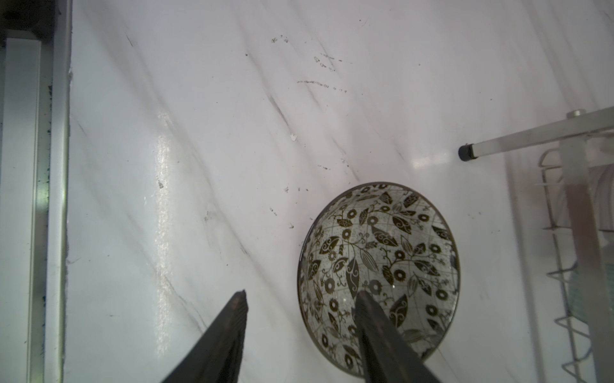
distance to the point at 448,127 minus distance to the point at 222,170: 4.7 centimetres
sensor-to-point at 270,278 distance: 18.3 centimetres
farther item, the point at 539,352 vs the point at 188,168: the point at 539,352
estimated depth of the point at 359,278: 18.8 centimetres
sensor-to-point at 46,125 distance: 16.2 centimetres
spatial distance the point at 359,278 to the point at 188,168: 17.1 centimetres
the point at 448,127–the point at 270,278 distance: 23.1 centimetres
